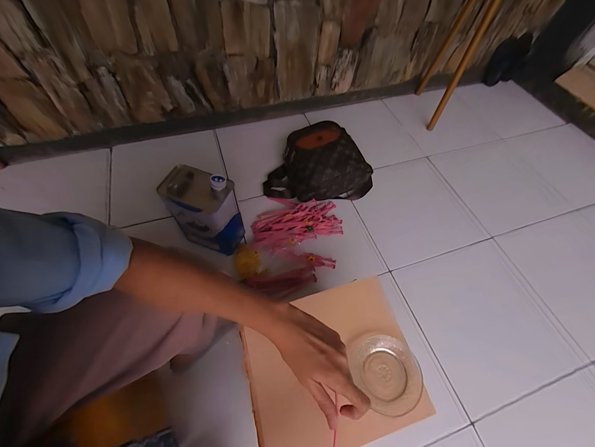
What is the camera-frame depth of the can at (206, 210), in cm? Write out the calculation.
Edge pixels: (156, 190), (243, 222)
Physical size parallel to the image plane ≈ 25.5 cm
Size in the image = √((243 − 156)² + (222 − 190)²) = 93 px
Focal length ≈ 260 px
Distance = focal length × physical size / size in the image = 260 × 25.5 / 93 = 71.3 cm
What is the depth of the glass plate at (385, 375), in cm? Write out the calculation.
Edge pixels: (385, 334), (385, 415)
Physical size parallel to the image plane ≈ 13.6 cm
Size in the image = 415 − 334 = 81 px
Distance = focal length × physical size / size in the image = 260 × 13.6 / 81 = 43.7 cm
